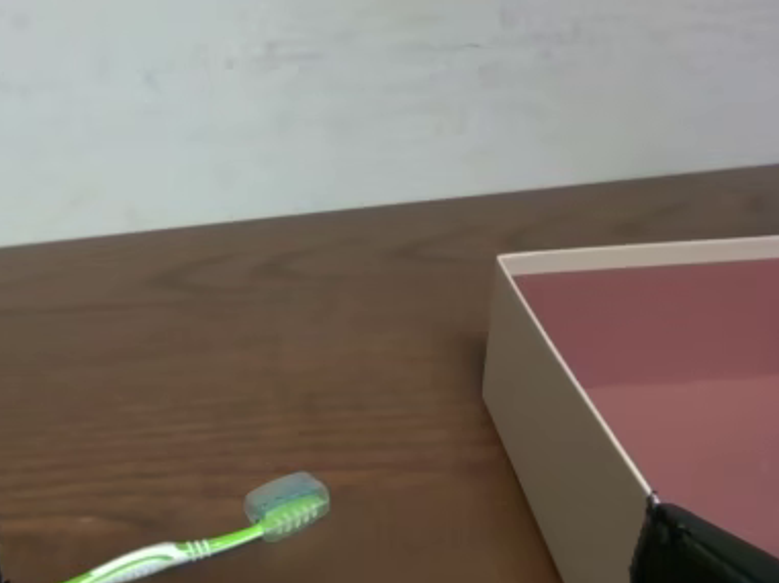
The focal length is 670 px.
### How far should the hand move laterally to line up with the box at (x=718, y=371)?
24.5 cm right.

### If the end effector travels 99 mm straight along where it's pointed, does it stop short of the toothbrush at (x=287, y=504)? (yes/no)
Yes.

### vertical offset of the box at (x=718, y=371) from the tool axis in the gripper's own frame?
13.2 cm down.

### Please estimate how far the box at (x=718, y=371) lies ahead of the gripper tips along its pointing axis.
26.4 cm.

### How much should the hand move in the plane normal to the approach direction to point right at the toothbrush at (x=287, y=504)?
0.8 cm left / 15.0 cm down.

